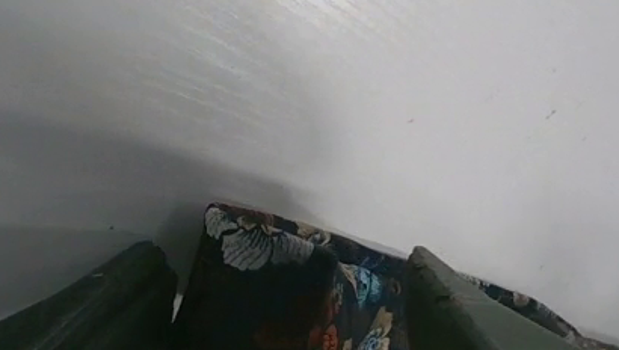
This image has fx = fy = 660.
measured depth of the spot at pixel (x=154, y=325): 13 cm
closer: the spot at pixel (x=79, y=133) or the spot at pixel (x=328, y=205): The spot at pixel (x=79, y=133)
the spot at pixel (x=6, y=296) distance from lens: 13 cm
